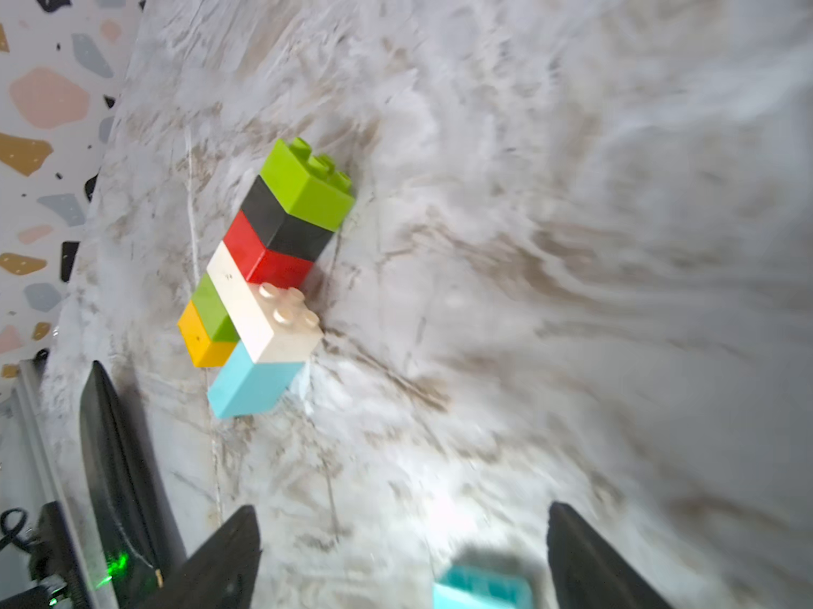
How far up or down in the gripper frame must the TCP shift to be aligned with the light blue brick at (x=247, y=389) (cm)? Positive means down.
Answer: 2.0
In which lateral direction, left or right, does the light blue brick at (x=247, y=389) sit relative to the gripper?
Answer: left
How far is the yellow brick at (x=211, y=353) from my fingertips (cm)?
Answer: 14.4
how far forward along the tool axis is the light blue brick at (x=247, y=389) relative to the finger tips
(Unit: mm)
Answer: 81
